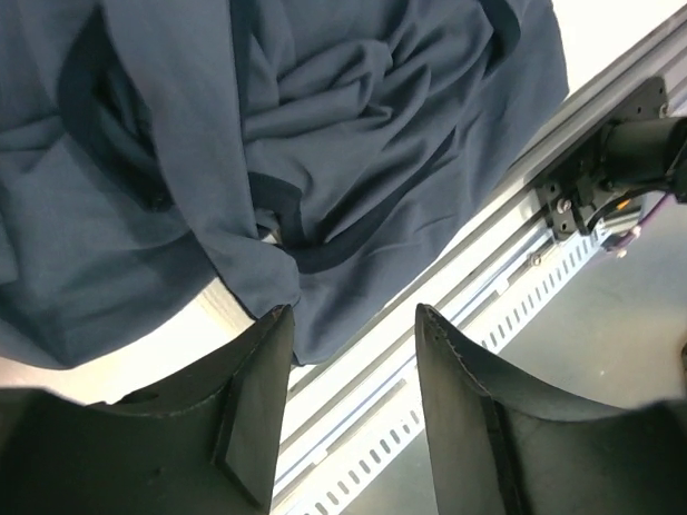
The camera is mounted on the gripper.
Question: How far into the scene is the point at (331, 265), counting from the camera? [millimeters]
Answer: 264

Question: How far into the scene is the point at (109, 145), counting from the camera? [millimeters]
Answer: 180

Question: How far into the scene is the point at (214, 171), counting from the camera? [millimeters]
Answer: 170

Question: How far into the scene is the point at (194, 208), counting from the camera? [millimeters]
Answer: 172

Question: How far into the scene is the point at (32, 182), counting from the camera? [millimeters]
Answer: 175

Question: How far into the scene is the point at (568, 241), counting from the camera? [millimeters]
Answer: 410

